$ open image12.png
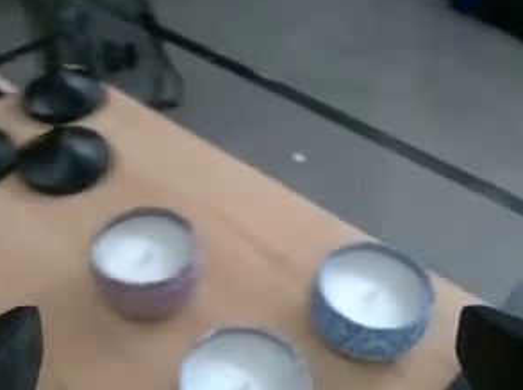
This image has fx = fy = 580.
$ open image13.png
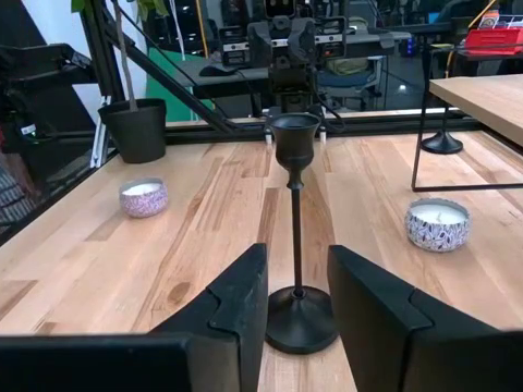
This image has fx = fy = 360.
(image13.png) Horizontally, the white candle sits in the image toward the right.
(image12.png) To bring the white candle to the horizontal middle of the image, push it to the left.
